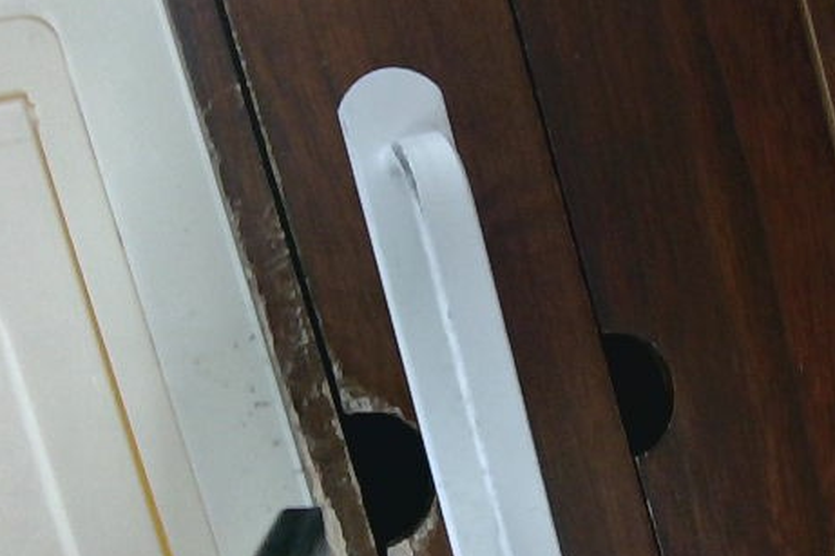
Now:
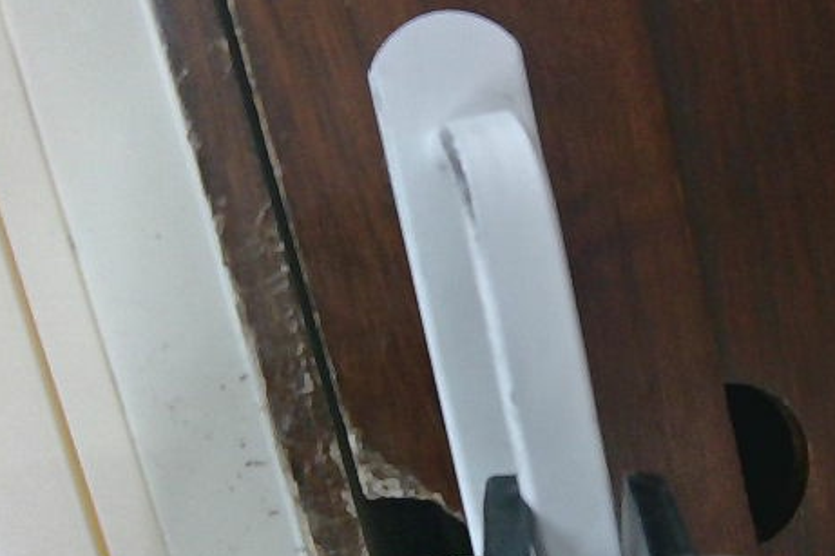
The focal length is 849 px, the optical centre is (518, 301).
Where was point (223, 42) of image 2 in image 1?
[237, 86]
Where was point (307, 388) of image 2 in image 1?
[303, 341]
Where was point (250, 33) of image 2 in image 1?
[257, 84]
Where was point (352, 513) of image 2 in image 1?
[339, 434]
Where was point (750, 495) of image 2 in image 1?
[634, 416]
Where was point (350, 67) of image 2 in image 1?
[326, 107]
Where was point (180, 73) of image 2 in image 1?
[205, 108]
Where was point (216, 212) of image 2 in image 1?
[234, 210]
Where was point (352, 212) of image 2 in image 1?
[334, 210]
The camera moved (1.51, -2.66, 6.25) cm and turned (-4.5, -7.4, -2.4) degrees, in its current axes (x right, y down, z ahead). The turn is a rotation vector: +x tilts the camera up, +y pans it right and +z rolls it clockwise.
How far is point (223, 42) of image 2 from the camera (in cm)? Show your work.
In image 1: (237, 86)
Lens distortion: small
Corrected for the turn = (237, 86) rotated by (4.5, 7.4, 2.4) degrees = (360, 13)
Shift in x = 360 − 223 = 137 px
Pixels from centre = 360 − 518 = -158 px
Depth = (focal length × move right − pixels from centre × move ahead) / shift = (849 × 1.51 − (-158) × 6.25) / 137 = (1281.99 − (-987.5)) / 137 = 2269.49 / 137 = 16.6 cm
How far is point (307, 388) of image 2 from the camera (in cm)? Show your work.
In image 1: (303, 341)
Lens distortion: small
Corrected for the turn = (303, 341) rotated by (4.5, 7.4, 2.4) degrees = (417, 267)
Shift in y = 267 − 388 = -121 px
Pixels from centre = 267 − 301 = -34 px
Depth = (focal length × move down − pixels from centre × move ahead) / shift = (849 × (-2.66) − (-34) × 6.25) / (-121) = (-2258.34 − (-212.5)) / (-121) = -2045.84 / (-121) = 16.9 cm
